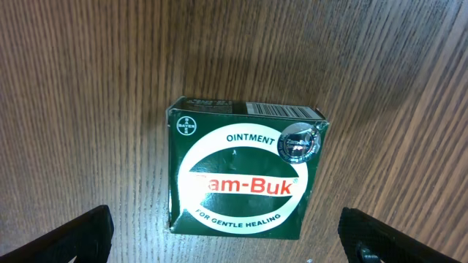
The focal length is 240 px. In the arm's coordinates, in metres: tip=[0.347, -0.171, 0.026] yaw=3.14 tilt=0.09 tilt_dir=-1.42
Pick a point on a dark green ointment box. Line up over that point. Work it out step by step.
Dark green ointment box: pixel (246, 145)
Where the gripper would land: (231, 200)
Error right in the image ≈ 0.006 m
Error up in the image ≈ 0.027 m
Image right, in the arm's axes = (cos(yaw), sin(yaw)) = (cos(3.14), sin(3.14)) = (-1.000, 0.002)
Image up, in the arm's axes = (-sin(yaw), cos(yaw)) = (-0.002, -1.000)
Move = error right × image right + error up × image up = 0.006 × (-1.000, 0.002) + 0.027 × (-0.002, -1.000) = (-0.006, -0.027) m
Goal = tip + move = (0.347, -0.171) + (-0.006, -0.027) = (0.341, -0.198) m
Distance to move = √((-0.006)² + (-0.027)²) = 0.028 m
Lined up to begin with (within 0.02 m)? 0.028 ≥ 0.02, so no
